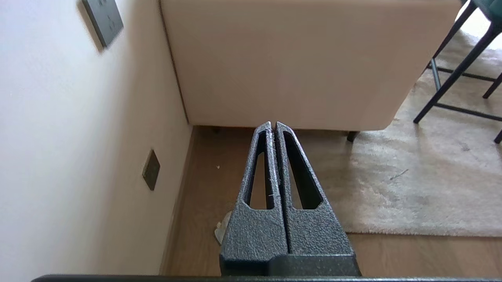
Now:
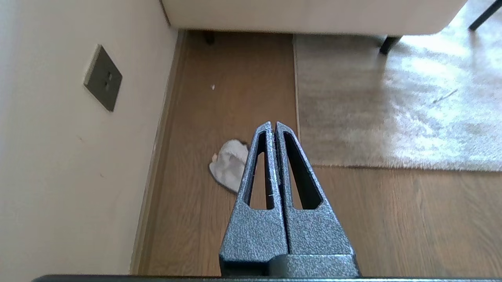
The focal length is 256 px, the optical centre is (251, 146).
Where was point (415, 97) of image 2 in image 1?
[375, 175]
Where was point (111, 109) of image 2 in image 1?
[152, 189]
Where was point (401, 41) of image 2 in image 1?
[362, 132]
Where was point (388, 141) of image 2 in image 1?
[356, 211]
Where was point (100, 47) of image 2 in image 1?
[152, 150]
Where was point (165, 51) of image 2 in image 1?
[184, 142]
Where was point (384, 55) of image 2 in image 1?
[350, 142]
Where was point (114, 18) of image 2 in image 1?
[160, 131]
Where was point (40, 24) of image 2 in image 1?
[131, 147]
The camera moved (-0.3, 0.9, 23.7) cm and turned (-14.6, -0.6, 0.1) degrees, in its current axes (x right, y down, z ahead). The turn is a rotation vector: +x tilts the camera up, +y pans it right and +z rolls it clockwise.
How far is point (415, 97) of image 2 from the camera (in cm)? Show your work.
In image 1: (375, 175)
Lens distortion: small
Corrected for the turn = (375, 175) rotated by (14.6, 0.6, -0.1) degrees = (379, 109)
Parallax in x = 379 - 415 = -36 px
Pixels from centre = 379 - 251 = 128 px
Depth = (focal length · move right - pixels from centre · move ahead) / parallax = (256 · (-0.3) - 128 · 23.7) / (-36) = (-76.8 - 3033.6) / (-36) = -3110.4 / (-36) = 86.4 cm
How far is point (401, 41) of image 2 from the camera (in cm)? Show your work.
In image 1: (362, 132)
Lens distortion: small
Corrected for the turn = (362, 132) rotated by (14.6, 0.6, -0.1) degrees = (371, 64)
Parallax in x = 371 - 401 = -30 px
Pixels from centre = 371 - 251 = 120 px
Depth = (focal length · move right - pixels from centre · move ahead) / parallax = (256 · (-0.3) - 120 · 23.7) / (-30) = (-76.8 - 2844) / (-30) = -2920.8 / (-30) = 97.4 cm
